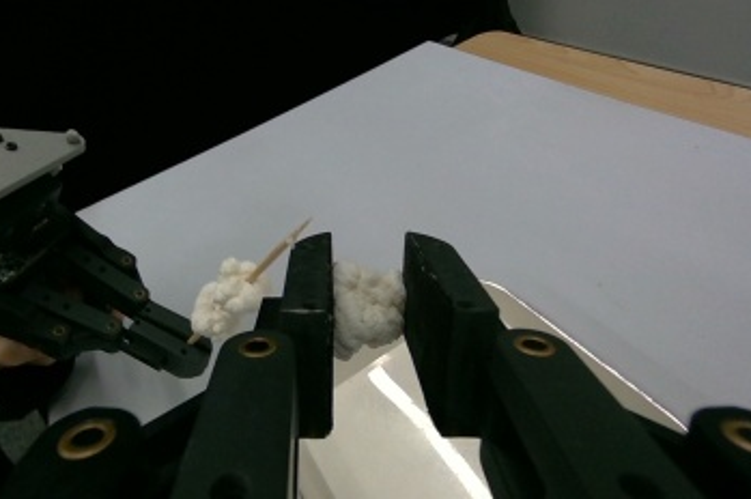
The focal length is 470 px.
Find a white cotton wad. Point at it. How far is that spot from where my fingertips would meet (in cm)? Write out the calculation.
Where the fingertips would meet: pixel (364, 276), depth ≈ 11.2 cm
White cotton wad: pixel (369, 291), depth ≈ 9.2 cm
Forward = object depth − fingertip depth = 9.2 − 11.2 = -2.0 cm
Right of the fingertips ≈ -0.1 cm
Down from the fingertips ≈ 0.2 cm
Distance = √(forward² + right² + down²) = √((-2.0)² + (-0.1)² + 0.2²) = 2.0 cm
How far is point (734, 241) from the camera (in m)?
0.262
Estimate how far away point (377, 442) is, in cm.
22.7
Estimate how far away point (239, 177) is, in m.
0.447
